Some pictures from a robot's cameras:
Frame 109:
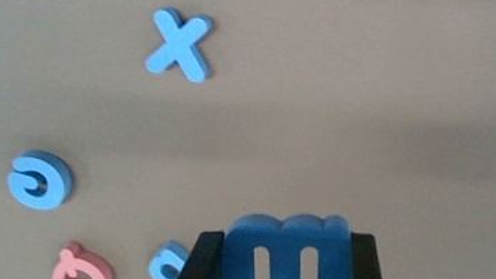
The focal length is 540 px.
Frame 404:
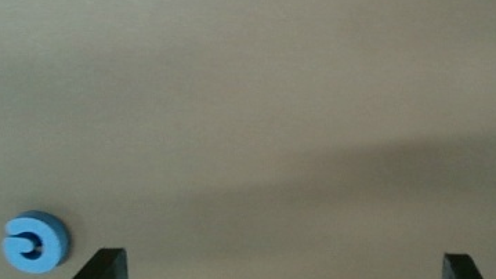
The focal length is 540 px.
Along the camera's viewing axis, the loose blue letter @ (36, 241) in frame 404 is 27.8 cm out.
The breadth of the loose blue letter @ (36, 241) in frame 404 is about 3.4 cm.
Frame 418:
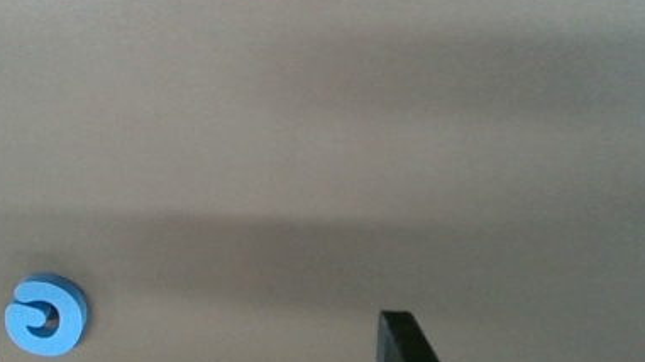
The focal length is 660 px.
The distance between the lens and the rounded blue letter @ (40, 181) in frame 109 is 28.7 cm.
